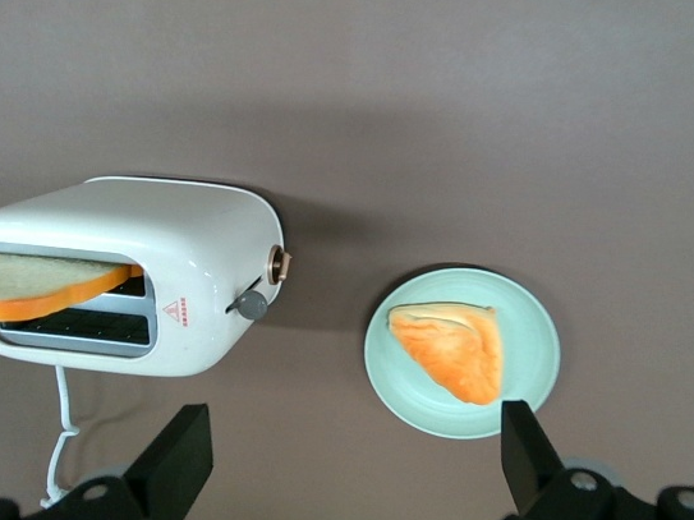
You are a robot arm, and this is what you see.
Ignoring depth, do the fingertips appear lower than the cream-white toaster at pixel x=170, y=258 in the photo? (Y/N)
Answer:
Y.
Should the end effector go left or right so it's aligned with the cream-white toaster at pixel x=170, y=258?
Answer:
Left.
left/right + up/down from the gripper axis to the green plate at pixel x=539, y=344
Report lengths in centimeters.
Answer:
16.4 cm right and 11.3 cm down.
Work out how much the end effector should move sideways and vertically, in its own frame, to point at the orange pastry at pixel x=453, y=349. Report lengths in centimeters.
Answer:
6.9 cm right and 10.8 cm down.
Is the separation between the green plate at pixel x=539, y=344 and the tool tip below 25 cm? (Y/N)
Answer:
N.
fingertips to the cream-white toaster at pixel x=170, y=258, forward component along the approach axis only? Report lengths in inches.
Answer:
8.2 in.
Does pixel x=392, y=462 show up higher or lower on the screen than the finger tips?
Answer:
Lower.
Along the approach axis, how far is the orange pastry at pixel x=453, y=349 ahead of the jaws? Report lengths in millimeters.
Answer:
320 mm.
